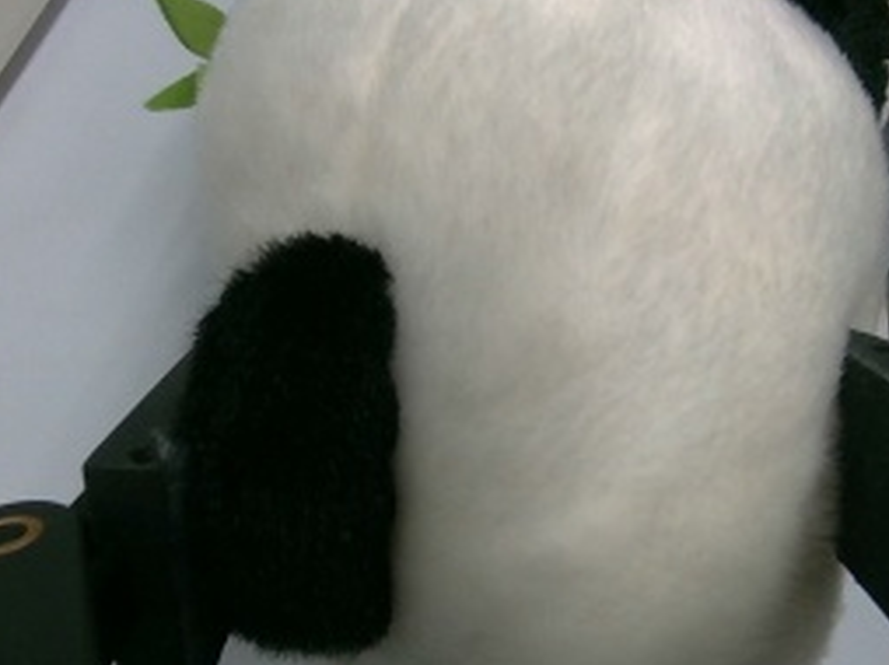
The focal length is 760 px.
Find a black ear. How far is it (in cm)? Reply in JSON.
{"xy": [288, 411], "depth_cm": 6.8}
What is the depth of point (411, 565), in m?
0.074
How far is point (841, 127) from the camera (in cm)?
7.6
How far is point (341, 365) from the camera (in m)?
0.069
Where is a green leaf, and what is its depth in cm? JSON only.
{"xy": [197, 19], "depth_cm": 25.7}
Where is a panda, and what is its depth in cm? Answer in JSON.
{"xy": [547, 99], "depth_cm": 6.8}
